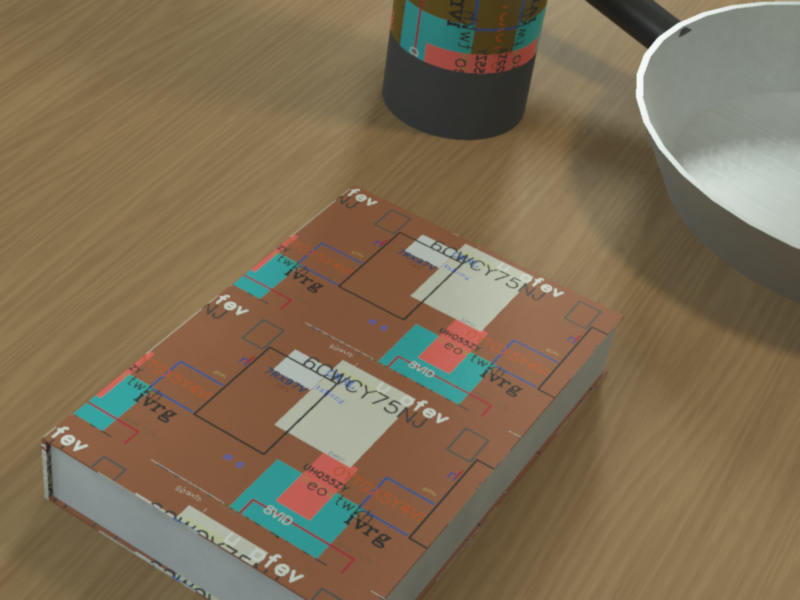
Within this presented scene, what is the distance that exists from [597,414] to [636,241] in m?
0.12

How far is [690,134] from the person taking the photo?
76.9 cm

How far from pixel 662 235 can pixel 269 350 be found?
0.755 ft

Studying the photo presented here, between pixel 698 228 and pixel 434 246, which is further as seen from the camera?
pixel 698 228

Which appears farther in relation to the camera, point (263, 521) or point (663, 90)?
point (663, 90)

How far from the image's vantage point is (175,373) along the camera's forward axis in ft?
1.81

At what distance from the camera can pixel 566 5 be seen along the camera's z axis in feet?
2.84

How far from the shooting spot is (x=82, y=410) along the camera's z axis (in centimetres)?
53.3

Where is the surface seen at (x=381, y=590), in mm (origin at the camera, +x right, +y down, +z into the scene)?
(-6, 96, 487)

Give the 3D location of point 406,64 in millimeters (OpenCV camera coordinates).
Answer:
(3, -117, 734)

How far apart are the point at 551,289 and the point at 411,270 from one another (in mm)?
59

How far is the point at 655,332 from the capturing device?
2.141 ft

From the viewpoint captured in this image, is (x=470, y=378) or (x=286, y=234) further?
(x=286, y=234)

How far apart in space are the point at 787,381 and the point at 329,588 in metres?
0.25

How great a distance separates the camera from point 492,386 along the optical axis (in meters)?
0.57

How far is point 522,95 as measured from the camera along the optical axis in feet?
2.46

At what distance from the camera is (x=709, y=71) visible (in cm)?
78.8
